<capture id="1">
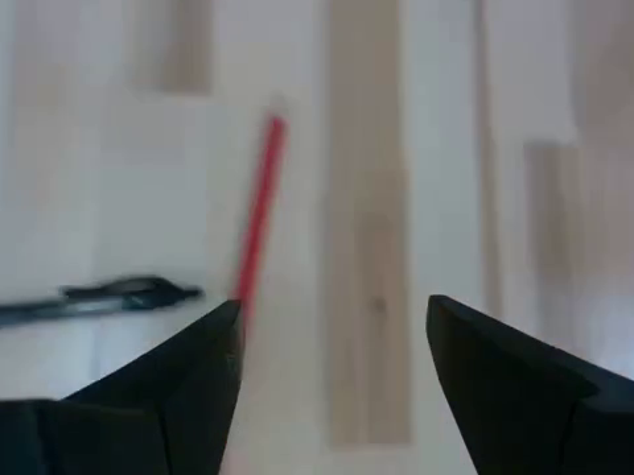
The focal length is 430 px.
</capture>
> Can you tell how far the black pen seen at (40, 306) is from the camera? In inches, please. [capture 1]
6.5
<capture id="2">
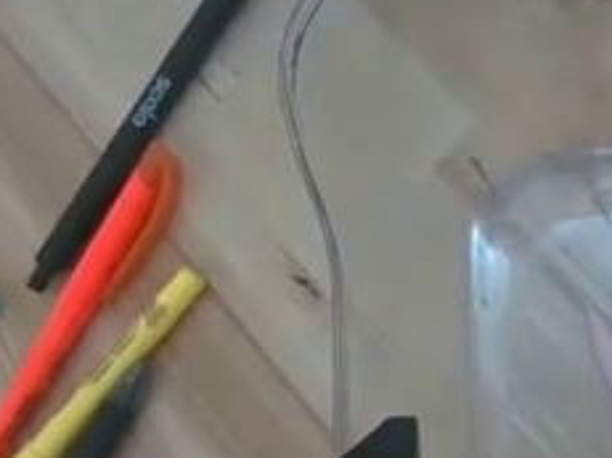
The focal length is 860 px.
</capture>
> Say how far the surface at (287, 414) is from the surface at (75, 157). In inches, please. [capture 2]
4.8
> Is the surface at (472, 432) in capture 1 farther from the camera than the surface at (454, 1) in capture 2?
No.
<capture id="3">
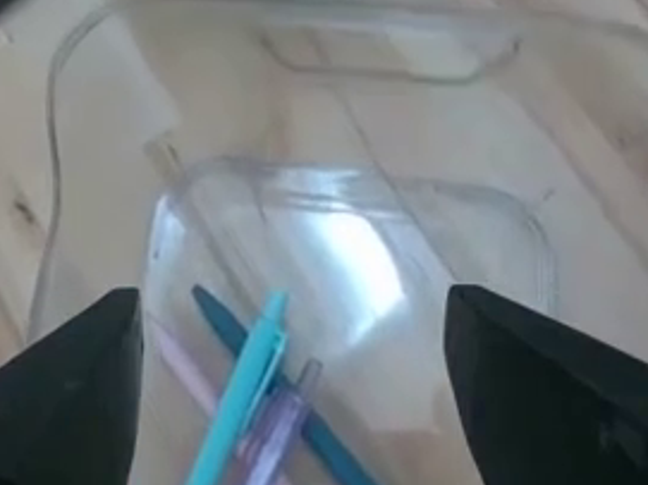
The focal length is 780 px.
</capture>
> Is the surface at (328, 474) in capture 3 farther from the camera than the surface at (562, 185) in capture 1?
Yes.
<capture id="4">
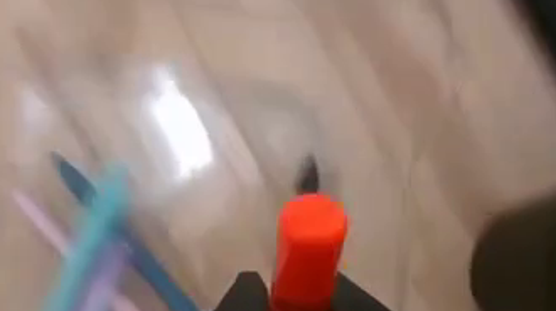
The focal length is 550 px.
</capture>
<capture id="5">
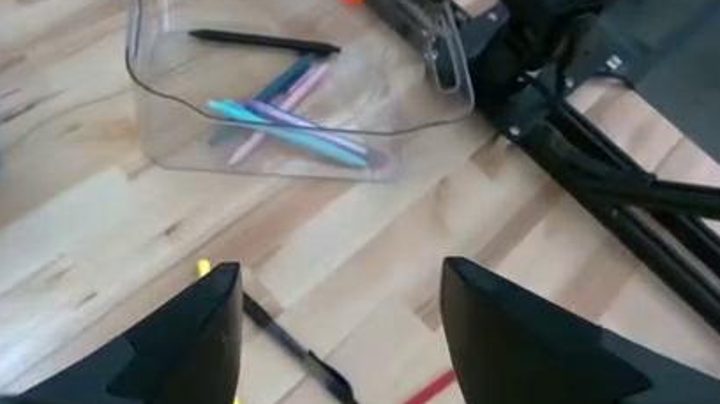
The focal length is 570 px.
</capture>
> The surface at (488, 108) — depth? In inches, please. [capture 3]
12.1
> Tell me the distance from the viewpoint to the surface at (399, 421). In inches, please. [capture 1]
7.2
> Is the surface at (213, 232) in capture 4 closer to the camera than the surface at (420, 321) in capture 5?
Yes.
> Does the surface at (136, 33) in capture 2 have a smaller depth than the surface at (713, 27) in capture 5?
Yes.
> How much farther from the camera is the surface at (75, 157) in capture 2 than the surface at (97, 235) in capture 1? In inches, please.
5.6
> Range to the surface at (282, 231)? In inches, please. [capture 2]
10.9
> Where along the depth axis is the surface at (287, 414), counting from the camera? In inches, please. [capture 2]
10.2
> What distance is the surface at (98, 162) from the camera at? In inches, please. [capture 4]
10.2
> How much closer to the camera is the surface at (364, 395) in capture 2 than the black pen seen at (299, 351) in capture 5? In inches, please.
6.3
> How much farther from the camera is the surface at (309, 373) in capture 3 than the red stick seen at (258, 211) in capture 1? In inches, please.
3.4
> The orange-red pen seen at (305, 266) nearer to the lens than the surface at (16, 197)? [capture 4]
Yes.
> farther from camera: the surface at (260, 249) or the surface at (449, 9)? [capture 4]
surface at (449, 9)
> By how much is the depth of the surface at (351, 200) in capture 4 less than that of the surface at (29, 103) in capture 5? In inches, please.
5.5
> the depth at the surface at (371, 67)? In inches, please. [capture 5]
22.5
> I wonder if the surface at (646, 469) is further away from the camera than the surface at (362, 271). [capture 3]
No.
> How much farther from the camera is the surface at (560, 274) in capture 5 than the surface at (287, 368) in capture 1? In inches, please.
13.9
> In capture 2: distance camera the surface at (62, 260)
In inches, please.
11.9
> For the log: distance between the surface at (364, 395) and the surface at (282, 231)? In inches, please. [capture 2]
2.3
